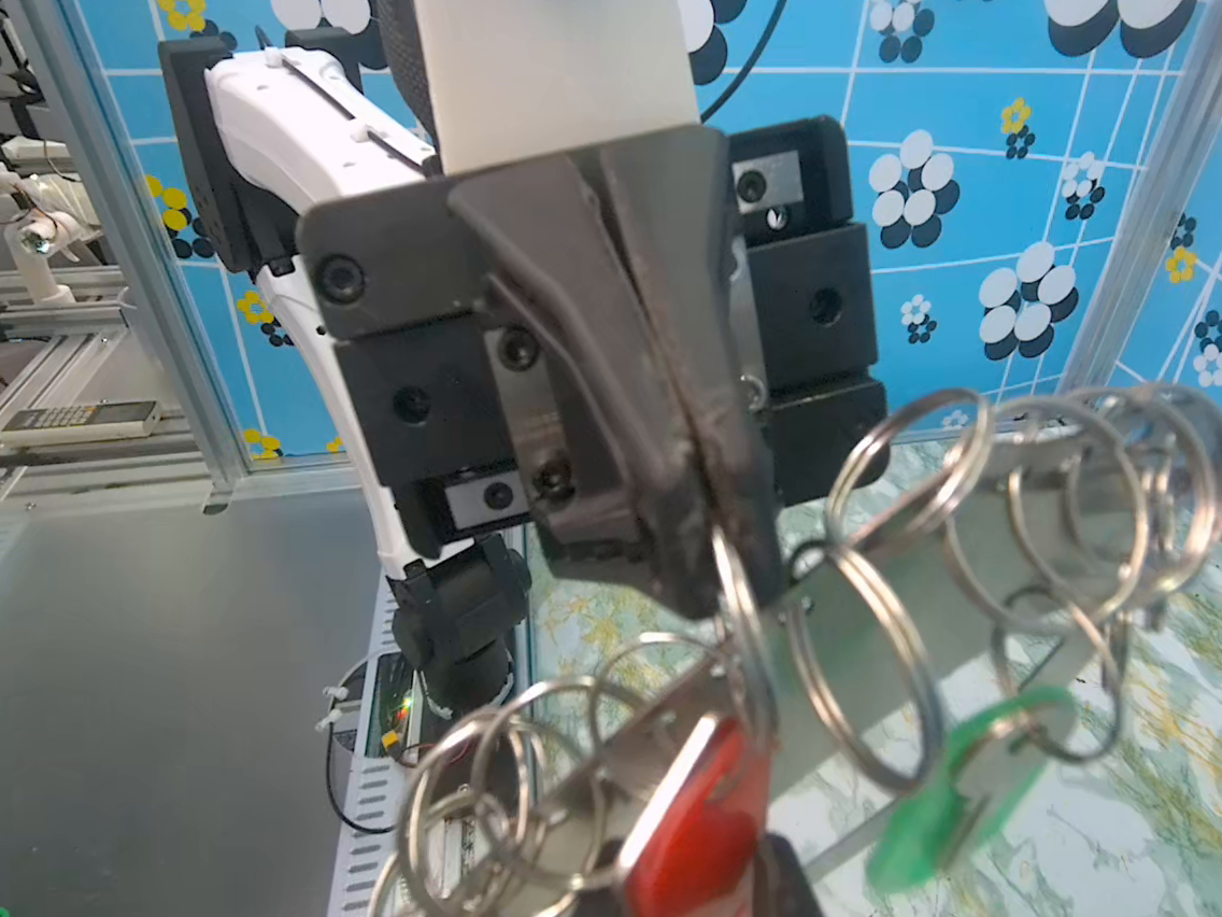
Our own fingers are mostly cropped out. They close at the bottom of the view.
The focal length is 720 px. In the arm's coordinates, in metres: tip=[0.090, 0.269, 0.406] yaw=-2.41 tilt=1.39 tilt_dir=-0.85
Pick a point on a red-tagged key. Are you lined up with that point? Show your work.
Red-tagged key: pixel (686, 855)
Where the gripper would land if it went straight down: (684, 874)
Error right in the image: about -0.001 m
Error up in the image: about -0.004 m
Image right, in the arm's axes = (cos(yaw), sin(yaw)) = (cos(-2.41), sin(-2.41)) = (-0.744, -0.668)
Image up, in the arm's axes = (-sin(yaw), cos(yaw)) = (0.668, -0.744)
Move = error right * image right + error up * image up = -0.001 * (-0.744, -0.668) + (-0.004) * (0.668, -0.744) = (-0.002, 0.004) m
New position = tip + move = (0.090, 0.269) + (-0.002, 0.004) = (0.088, 0.273) m
Distance to move = sqrt((-0.002)^2 + 0.004^2) = 0.004 m
Lined up (within 0.02 m)? 0.004 < 0.02, so yes
